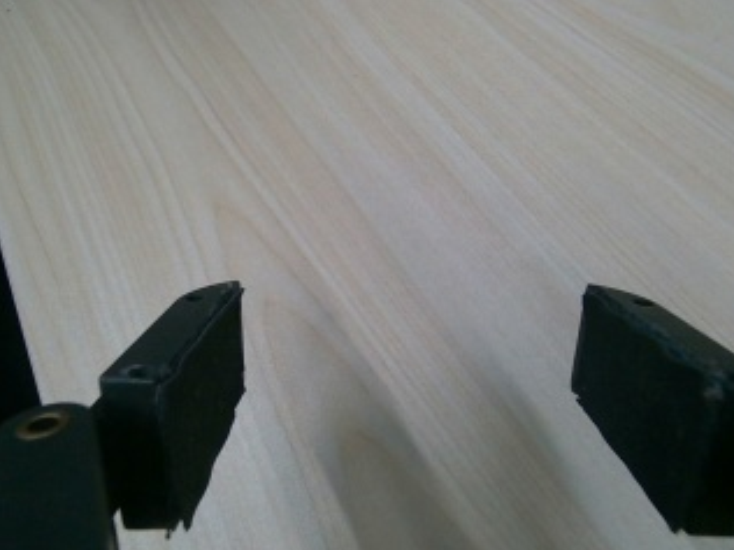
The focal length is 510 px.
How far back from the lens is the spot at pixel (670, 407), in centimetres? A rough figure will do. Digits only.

7

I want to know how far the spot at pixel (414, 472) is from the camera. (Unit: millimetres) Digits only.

119

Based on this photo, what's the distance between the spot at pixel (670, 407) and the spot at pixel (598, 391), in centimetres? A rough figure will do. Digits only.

2

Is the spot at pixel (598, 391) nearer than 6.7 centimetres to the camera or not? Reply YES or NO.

NO

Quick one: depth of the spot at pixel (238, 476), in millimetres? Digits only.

123

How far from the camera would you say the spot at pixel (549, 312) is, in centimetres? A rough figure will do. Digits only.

13

